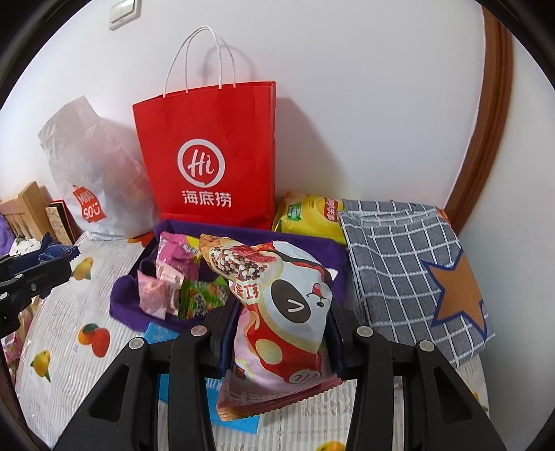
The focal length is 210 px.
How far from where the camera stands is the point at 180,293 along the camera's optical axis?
10.59 inches

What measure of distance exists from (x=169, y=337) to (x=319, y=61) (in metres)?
0.462

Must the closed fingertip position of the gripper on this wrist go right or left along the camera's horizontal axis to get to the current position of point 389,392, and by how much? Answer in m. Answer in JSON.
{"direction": "right", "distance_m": 0.031}

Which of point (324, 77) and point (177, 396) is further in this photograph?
point (324, 77)

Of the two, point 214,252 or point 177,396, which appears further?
point 214,252

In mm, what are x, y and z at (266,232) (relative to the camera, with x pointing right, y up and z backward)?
(-26, 6, -368)

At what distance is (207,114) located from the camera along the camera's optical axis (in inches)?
9.68

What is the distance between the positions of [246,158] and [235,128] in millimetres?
48

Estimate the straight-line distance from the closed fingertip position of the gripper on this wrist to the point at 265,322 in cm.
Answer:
5.6

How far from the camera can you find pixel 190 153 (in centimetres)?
29.0

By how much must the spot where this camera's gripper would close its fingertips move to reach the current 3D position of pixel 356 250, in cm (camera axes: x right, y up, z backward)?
(11.1, 1.4, -17.8)

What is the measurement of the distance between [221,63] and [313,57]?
16.1cm

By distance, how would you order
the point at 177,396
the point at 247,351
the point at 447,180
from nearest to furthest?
the point at 177,396, the point at 247,351, the point at 447,180

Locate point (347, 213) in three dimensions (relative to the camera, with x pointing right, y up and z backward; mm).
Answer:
(119, 42, -372)

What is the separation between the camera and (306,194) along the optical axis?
1.494 ft

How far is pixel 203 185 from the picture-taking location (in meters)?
0.329

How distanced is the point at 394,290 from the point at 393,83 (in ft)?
1.211

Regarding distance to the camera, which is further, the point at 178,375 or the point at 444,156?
the point at 444,156

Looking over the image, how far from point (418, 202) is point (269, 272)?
514mm

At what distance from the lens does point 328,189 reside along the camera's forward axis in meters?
0.447

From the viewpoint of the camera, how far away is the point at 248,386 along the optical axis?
71mm

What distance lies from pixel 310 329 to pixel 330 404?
8.30 inches

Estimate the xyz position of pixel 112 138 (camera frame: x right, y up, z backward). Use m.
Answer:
(-0.325, 0.188, -0.282)

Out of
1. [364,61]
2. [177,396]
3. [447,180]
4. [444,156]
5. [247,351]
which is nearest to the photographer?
[177,396]

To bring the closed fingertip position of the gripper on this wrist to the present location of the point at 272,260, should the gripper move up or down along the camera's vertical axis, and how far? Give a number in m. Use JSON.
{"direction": "up", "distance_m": 0.026}

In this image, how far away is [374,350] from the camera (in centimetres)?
6.4

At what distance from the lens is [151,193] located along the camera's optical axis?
1.250ft
